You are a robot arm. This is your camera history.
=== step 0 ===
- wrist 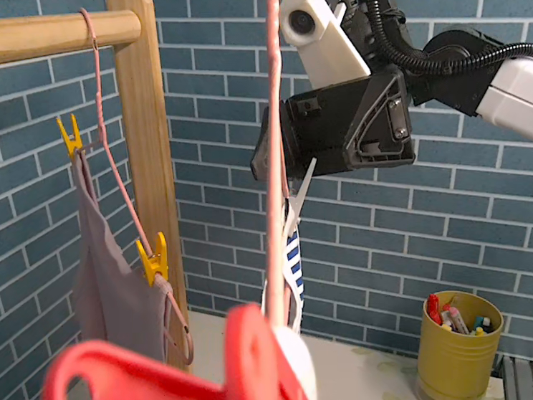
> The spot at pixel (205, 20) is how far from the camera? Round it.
34 inches.
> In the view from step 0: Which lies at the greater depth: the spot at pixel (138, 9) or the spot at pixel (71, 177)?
The spot at pixel (71, 177).
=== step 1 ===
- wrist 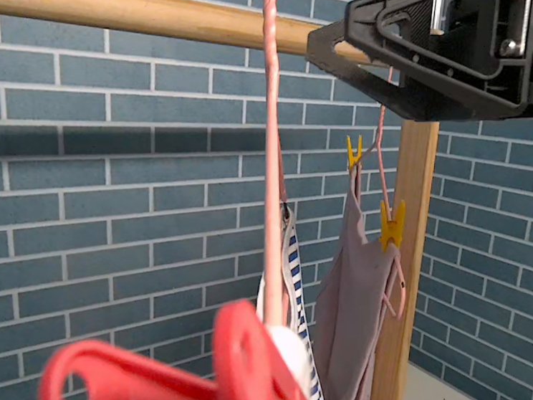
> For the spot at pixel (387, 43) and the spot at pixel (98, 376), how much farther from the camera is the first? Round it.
5 inches.
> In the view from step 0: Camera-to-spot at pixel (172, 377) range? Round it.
3 inches.
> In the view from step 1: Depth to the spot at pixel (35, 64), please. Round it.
23 inches.
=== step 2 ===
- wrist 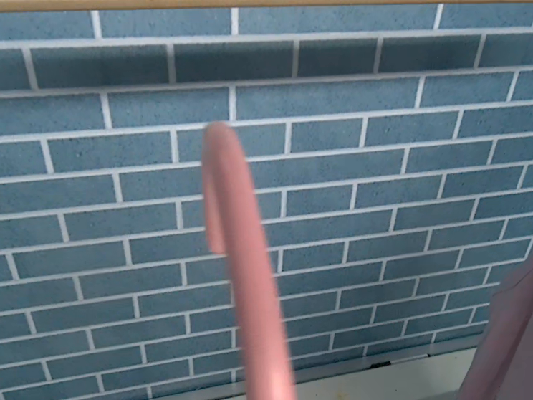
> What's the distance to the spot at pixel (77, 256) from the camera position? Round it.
21 inches.
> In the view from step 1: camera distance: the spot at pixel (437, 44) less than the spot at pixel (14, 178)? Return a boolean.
True
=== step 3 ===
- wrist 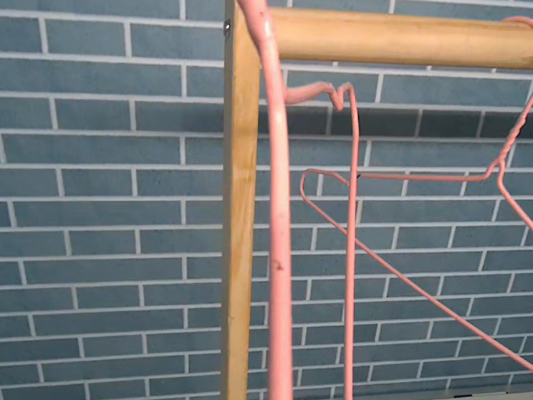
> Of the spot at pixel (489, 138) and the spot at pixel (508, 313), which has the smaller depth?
The spot at pixel (489, 138).
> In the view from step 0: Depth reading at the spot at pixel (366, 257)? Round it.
36 inches.
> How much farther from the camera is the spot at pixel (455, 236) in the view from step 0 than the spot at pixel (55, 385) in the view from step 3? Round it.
4 inches.
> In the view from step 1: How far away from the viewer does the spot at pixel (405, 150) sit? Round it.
25 inches.
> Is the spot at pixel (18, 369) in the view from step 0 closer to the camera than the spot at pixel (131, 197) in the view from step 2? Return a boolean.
False
